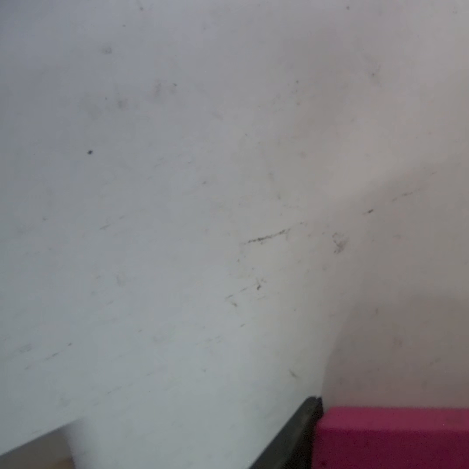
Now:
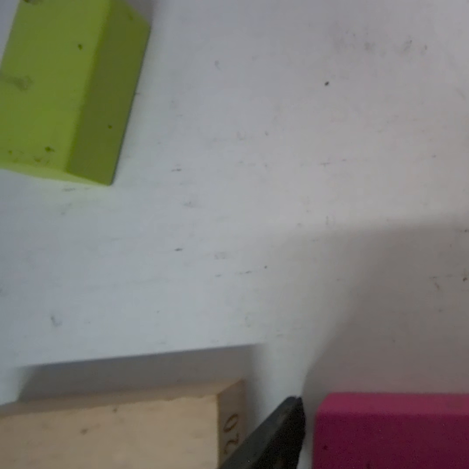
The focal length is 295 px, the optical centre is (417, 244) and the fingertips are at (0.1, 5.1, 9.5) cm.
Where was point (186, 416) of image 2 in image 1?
out of view
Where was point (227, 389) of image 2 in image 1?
out of view
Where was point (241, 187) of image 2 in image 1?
[26, 277]
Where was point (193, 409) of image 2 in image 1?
out of view
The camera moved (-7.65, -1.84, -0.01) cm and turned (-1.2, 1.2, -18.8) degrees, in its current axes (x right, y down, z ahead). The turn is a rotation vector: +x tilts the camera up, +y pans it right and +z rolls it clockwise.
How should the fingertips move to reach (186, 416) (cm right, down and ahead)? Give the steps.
In image 1: out of view, so can't triangulate
Depth ~ 8.5 cm
Right of the camera ~ -6.7 cm
Down from the camera ~ 4.7 cm
From the fingertips = (right, down, depth) - fingertips = (-6.7, 4.7, 8.5) - (0.1, 5.1, 9.5) = (-6.8, -0.4, -1.0) cm
Between the fingers? no
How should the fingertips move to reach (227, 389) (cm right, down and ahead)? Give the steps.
In image 1: out of view, so can't triangulate
Depth ~ 9.1 cm
Right of the camera ~ -5.8 cm
Down from the camera ~ 4.2 cm
From the fingertips = (right, down, depth) - fingertips = (-5.8, 4.2, 9.1) - (0.1, 5.1, 9.5) = (-5.9, -0.9, -0.4) cm
Between the fingers? no
